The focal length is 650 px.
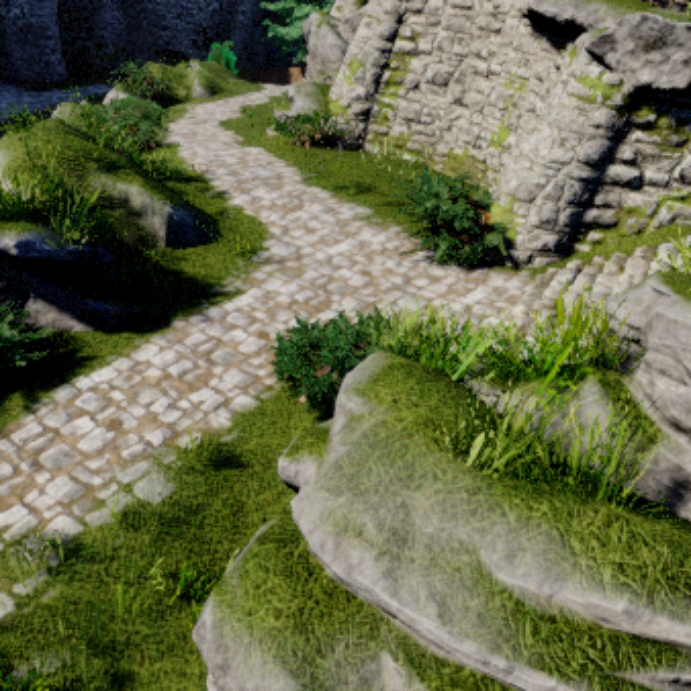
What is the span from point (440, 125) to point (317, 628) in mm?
15803

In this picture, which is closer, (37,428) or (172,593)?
(172,593)

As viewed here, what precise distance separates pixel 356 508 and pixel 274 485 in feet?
10.4

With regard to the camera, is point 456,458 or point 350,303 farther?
point 350,303

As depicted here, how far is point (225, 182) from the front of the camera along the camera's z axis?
47.2 ft

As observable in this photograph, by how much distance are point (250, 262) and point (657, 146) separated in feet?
23.7

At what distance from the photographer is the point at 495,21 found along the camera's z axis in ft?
55.3

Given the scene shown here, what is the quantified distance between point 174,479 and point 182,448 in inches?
20.0

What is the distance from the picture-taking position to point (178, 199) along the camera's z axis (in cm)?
1215

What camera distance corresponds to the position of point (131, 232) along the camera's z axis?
11314mm

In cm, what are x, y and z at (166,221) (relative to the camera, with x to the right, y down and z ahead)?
(-325, -217, 1160)

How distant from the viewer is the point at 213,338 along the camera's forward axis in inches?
376

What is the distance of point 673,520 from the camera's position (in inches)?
174

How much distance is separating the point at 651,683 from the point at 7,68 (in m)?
40.4

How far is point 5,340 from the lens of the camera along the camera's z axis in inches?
320

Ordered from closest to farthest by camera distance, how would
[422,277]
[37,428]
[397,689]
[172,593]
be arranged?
1. [397,689]
2. [172,593]
3. [37,428]
4. [422,277]

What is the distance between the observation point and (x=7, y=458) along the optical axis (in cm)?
710

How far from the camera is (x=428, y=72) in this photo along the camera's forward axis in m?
17.8

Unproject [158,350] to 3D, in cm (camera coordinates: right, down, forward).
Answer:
(-271, 10, 915)

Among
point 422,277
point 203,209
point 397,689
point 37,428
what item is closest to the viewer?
point 397,689

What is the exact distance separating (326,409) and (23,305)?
4630 millimetres

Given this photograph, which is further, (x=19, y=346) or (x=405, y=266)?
(x=405, y=266)

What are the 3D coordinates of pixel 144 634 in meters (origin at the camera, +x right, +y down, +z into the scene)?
(-1.91, 2.73, 5.87)
